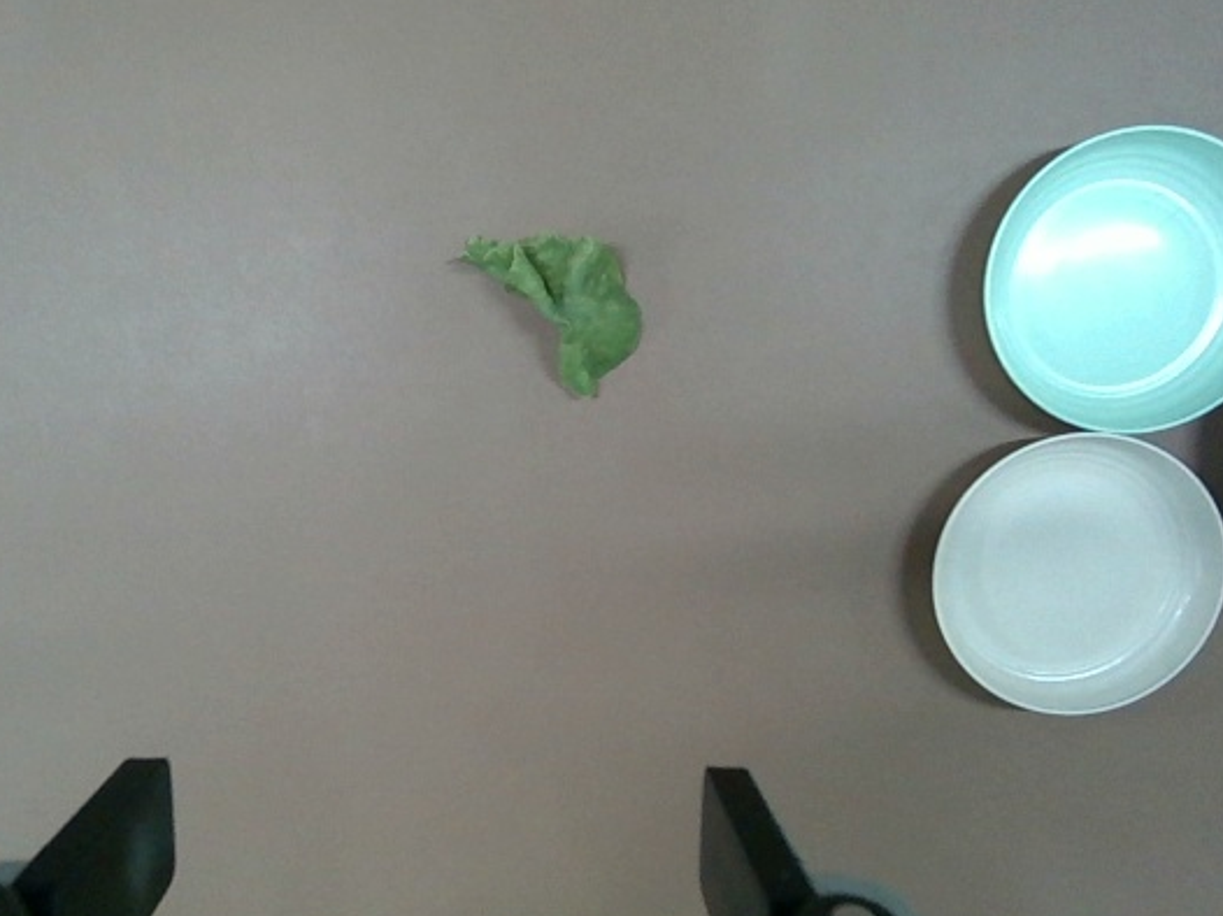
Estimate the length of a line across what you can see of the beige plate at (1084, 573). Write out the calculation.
Actual size: about 19.9 cm
Edges: (974, 679), (1186, 467)
Size in the image = sqrt((1186 - 974)^2 + (679 - 467)^2) = 300 px
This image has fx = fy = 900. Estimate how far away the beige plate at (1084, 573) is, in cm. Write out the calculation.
Depth = focal length * actual size / size in the image = 900 * 19.9 / 300 = 59.7 cm
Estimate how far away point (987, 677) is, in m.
0.627
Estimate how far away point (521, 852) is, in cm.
67.8
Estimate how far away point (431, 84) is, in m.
0.609
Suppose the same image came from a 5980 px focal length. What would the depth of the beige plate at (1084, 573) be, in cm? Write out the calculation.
Depth = focal length * actual size / size in the image = 5980 * 19.9 / 300 = 396.7 cm
